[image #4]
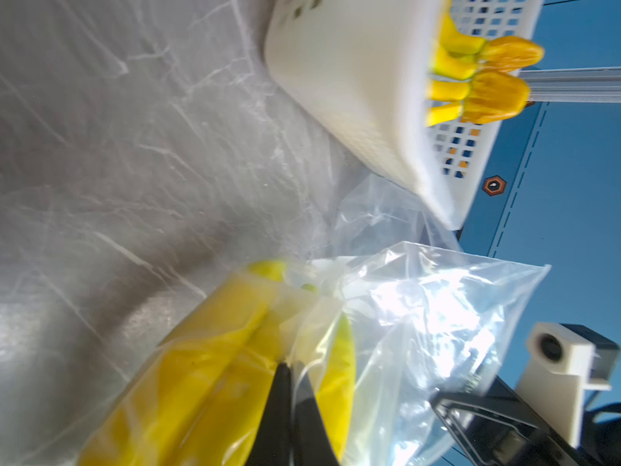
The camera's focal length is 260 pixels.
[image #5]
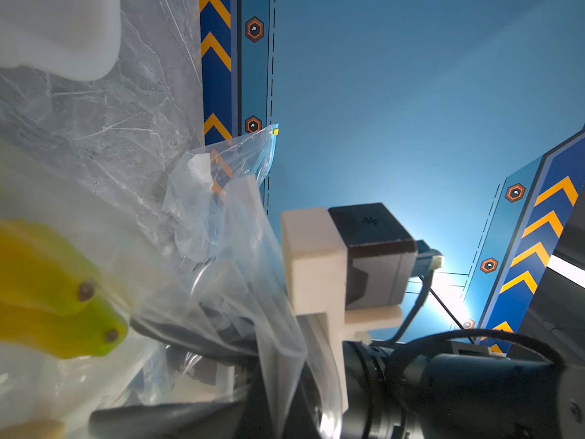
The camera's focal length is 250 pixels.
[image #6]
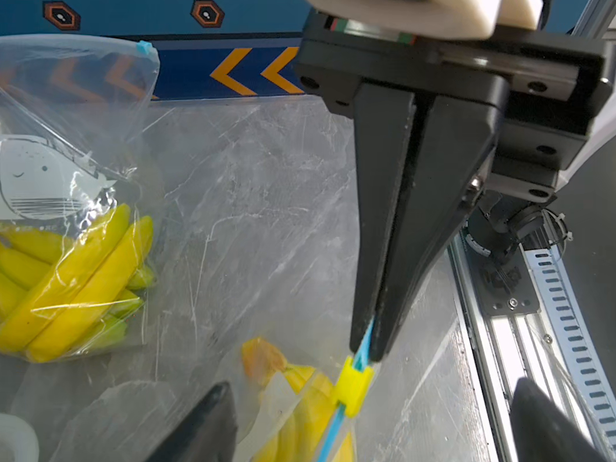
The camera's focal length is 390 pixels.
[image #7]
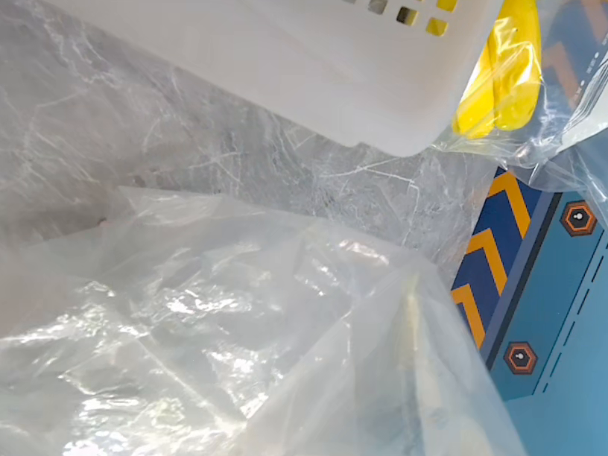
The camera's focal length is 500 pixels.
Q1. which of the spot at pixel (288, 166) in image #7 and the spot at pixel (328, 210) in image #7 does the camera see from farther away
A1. the spot at pixel (328, 210) in image #7

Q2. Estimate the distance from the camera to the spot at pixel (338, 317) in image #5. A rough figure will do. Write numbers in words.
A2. one hundred six millimetres

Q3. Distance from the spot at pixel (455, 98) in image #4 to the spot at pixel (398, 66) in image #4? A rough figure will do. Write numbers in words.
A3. one hundred ninety-six millimetres

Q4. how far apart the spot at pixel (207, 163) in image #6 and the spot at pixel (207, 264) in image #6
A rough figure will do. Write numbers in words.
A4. one hundred forty-seven millimetres

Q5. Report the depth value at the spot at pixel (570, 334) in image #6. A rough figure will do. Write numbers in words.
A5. four hundred twenty-four millimetres

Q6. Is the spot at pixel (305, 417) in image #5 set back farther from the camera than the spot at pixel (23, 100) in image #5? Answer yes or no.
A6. no

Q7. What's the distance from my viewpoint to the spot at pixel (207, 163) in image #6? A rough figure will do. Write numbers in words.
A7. five hundred seventy-seven millimetres

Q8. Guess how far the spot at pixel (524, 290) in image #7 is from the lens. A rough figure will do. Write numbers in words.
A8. six hundred fifty-two millimetres

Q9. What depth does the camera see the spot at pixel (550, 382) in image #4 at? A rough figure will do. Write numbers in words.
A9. two hundred forty-six millimetres

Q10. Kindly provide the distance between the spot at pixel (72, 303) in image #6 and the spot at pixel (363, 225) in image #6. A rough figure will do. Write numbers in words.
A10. three hundred seventy-five millimetres

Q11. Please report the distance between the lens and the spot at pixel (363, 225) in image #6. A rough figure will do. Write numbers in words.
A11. one hundred twenty-eight millimetres

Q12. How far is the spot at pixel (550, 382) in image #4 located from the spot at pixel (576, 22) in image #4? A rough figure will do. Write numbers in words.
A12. five hundred eighty millimetres

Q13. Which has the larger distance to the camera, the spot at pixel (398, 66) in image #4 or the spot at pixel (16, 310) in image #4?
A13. the spot at pixel (16, 310) in image #4

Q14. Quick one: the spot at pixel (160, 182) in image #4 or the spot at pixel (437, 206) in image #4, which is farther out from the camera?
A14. the spot at pixel (437, 206) in image #4

